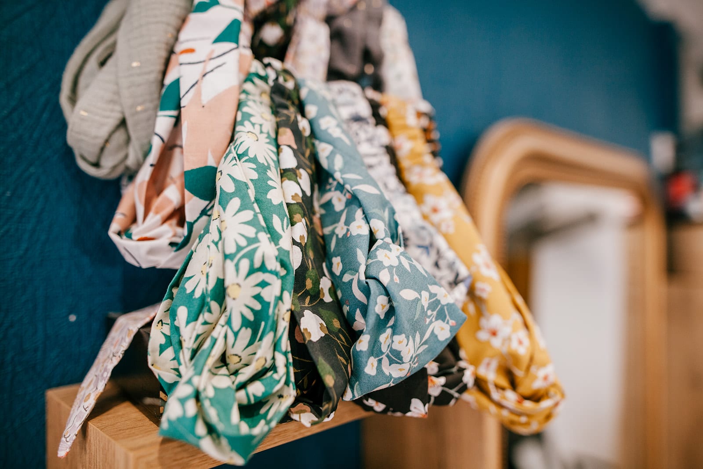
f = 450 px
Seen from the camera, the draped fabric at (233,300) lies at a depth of 23.8 centimetres.
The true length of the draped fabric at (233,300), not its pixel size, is 21.5 centimetres.
